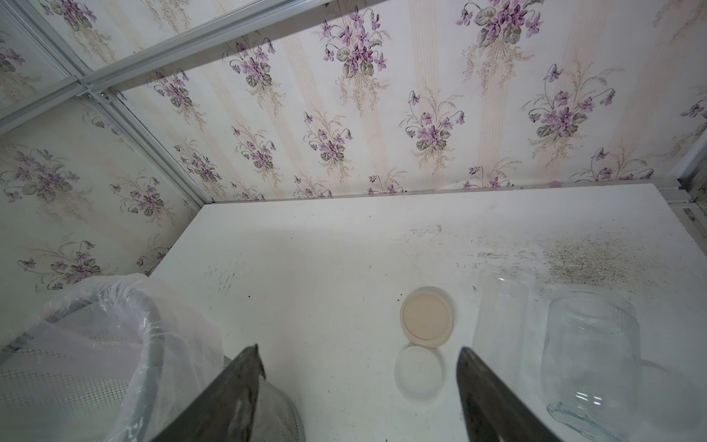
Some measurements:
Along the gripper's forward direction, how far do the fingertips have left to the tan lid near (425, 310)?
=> 9.3 inches ahead.
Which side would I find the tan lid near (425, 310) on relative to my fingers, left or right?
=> It's right for the tan lid near (425, 310).
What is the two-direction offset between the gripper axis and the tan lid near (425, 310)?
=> You'd move 4.3 inches right and 8.4 inches down.
